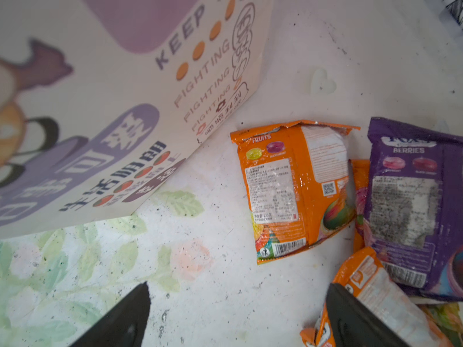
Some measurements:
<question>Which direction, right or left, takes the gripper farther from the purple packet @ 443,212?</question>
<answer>Left.</answer>
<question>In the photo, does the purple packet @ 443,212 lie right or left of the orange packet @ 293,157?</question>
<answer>Right.</answer>
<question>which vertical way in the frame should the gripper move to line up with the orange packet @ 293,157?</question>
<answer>Up.</answer>
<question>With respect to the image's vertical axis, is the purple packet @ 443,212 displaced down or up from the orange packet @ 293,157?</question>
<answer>Down.</answer>
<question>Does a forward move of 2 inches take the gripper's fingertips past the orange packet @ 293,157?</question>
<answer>No.</answer>
